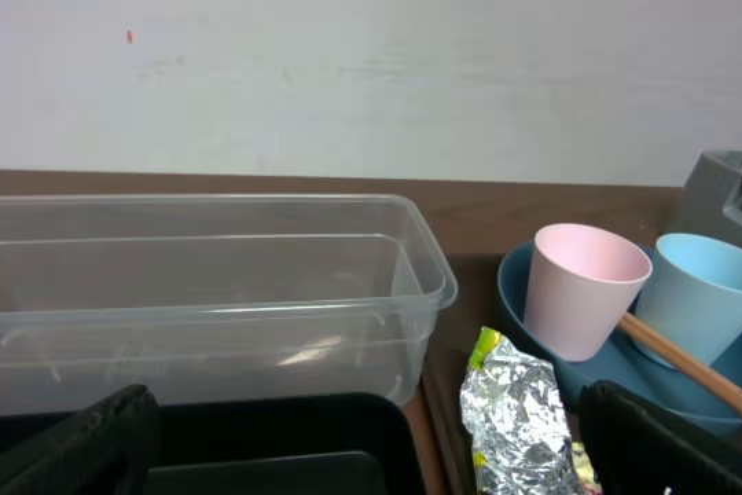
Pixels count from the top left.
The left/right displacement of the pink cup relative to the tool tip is 139 mm right.
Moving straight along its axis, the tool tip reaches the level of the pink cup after 177 mm.
